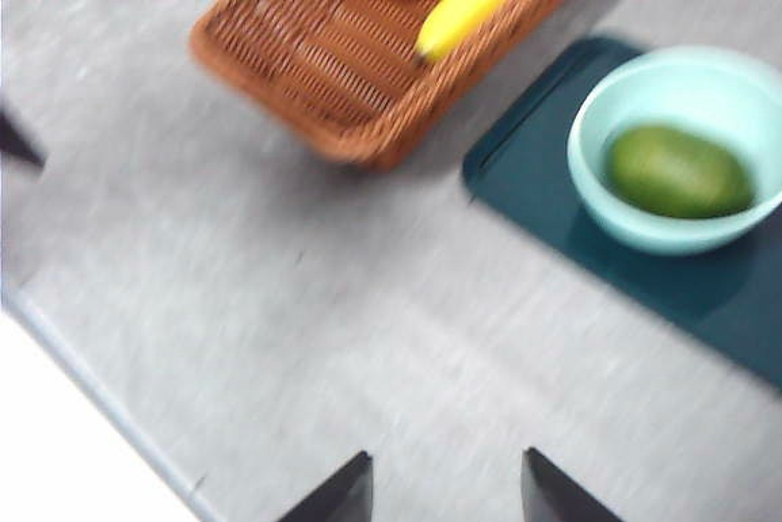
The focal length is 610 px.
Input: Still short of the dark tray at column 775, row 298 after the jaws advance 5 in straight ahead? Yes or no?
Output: yes
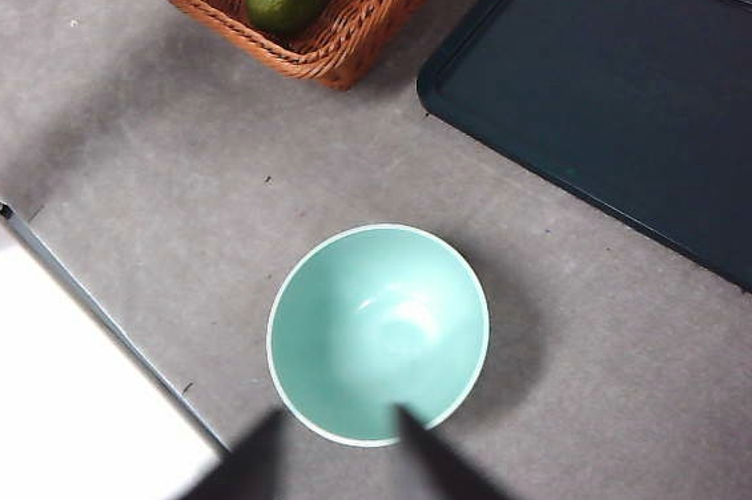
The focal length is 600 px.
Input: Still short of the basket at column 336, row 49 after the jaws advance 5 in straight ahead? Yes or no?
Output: yes
